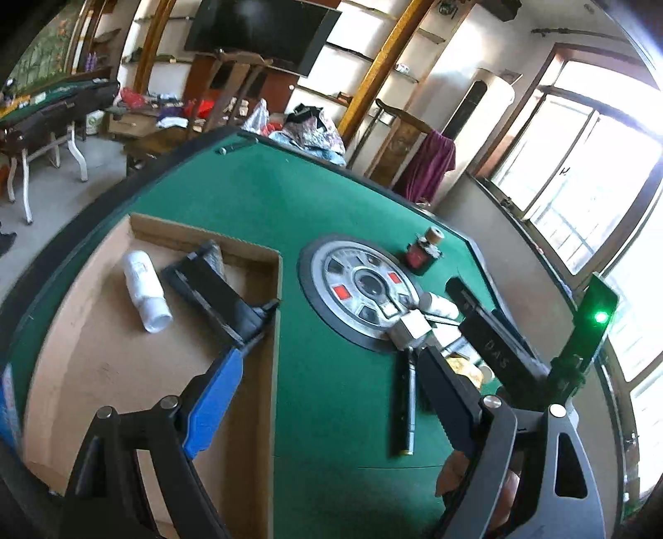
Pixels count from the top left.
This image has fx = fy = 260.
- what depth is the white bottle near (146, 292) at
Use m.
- 0.18 metres.
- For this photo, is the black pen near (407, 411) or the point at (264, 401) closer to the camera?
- The point at (264, 401).
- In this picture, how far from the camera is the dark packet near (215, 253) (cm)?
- 25 centimetres.
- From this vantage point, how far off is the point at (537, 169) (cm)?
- 129 centimetres.
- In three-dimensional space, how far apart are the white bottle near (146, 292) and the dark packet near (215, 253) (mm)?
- 90 millimetres.
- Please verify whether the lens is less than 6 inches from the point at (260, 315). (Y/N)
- N.
